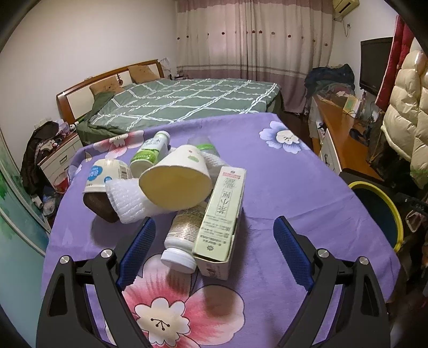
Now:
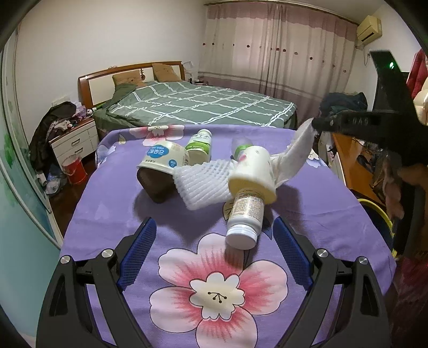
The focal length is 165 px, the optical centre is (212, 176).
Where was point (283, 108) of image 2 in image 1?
[266, 90]
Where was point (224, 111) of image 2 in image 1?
[202, 103]
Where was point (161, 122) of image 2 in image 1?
[138, 126]
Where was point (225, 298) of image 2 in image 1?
[168, 325]
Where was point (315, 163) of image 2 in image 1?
[294, 147]
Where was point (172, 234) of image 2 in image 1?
hidden
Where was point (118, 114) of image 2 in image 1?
[98, 125]
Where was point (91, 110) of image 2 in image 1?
[73, 124]
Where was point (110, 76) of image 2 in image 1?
[87, 88]
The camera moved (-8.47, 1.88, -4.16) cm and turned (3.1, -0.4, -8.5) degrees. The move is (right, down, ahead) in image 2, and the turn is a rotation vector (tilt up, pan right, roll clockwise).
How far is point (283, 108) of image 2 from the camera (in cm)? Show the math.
Match in image 1: (266, 90)
Lens distortion: too large to triangulate
Estimated depth ≈ 155.2 cm
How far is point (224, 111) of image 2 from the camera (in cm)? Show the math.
Match in image 1: (202, 103)
Lens distortion: too large to triangulate
Estimated depth ≈ 126.6 cm
